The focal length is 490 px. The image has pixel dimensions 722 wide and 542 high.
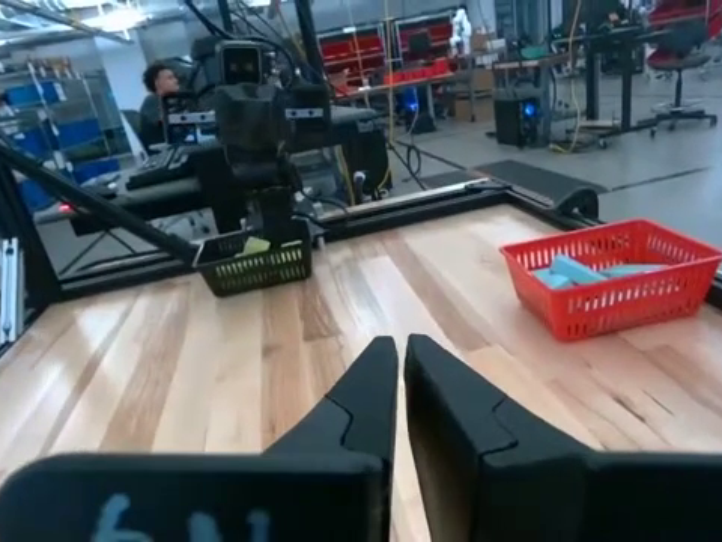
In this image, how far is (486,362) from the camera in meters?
0.41

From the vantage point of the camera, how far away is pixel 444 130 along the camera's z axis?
5.32 metres

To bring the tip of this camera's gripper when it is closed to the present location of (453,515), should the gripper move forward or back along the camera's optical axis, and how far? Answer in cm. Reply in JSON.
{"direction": "back", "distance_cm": 4.1}

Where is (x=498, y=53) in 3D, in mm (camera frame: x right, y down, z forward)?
(1259, -1990, 4456)

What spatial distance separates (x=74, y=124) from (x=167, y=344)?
457.6cm

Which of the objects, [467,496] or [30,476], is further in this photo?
[467,496]

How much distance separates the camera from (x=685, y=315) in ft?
1.34

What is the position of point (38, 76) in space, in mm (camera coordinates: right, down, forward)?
(-2747, -1657, 4064)

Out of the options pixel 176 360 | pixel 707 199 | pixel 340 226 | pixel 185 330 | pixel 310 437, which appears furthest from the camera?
pixel 707 199

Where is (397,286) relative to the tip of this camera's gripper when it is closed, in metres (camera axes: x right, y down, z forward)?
(0.034, -0.001, 0.463)

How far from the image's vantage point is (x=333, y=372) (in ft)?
1.41

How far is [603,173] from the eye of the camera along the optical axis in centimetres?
355.7

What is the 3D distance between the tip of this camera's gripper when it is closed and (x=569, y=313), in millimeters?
329

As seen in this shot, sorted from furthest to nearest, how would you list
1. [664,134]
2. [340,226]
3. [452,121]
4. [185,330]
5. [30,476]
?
[452,121] > [664,134] > [340,226] > [185,330] > [30,476]

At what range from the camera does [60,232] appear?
0.88 meters

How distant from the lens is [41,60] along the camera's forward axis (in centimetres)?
404.7

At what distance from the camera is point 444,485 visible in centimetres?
7.2

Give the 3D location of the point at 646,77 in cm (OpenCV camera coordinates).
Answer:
(280.6, -190.4, 478.7)

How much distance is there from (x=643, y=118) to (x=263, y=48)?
4944mm

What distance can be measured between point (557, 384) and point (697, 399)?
8.8 centimetres

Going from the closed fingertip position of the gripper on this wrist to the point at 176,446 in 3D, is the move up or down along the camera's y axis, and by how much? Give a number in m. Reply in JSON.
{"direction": "down", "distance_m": 0.117}

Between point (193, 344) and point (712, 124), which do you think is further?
point (712, 124)

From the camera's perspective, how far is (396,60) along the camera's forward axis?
4.59 metres

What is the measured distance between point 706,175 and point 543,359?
360.6 cm

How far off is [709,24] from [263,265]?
5280 millimetres

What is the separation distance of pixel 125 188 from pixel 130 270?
0.47 m

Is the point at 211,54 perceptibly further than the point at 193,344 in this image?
Yes
